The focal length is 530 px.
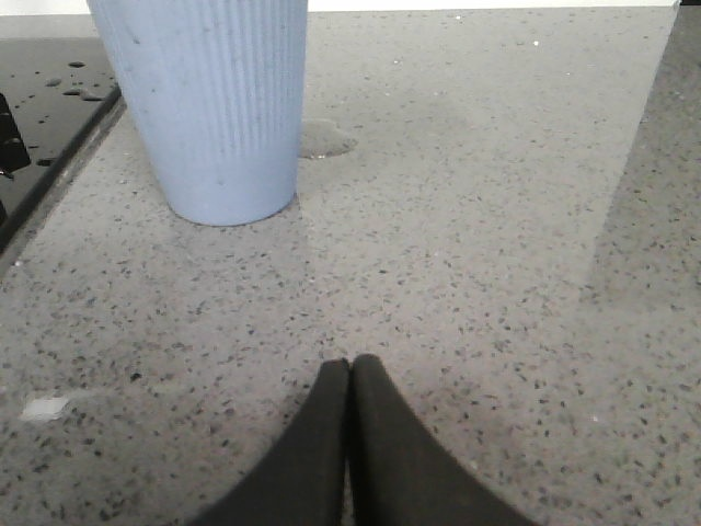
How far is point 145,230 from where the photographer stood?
22.1 centimetres

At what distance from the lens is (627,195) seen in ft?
0.799

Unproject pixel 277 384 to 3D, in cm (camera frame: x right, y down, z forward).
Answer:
(-2.3, 3.9, 15.8)

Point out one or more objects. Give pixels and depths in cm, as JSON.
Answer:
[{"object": "pale blue ribbed cup", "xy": [209, 104], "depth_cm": 18.5}, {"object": "small puddle", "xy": [325, 138], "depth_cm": 29.3}]

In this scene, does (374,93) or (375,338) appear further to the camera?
(374,93)

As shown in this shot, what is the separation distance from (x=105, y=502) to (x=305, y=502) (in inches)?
3.49

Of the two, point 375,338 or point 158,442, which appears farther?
point 375,338

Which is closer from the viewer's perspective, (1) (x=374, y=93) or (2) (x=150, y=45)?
(2) (x=150, y=45)

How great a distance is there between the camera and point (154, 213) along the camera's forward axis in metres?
0.232

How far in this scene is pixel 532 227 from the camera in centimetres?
22.3

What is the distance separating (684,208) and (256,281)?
18.5 centimetres

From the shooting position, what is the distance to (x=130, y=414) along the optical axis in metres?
0.150

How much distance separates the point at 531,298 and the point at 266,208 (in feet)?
0.364

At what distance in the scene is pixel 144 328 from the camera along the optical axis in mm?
176

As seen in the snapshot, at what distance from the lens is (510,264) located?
203 millimetres

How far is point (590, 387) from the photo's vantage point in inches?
6.19

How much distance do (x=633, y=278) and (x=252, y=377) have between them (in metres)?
0.140

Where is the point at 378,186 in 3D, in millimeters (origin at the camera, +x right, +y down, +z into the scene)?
(11, -30, 250)
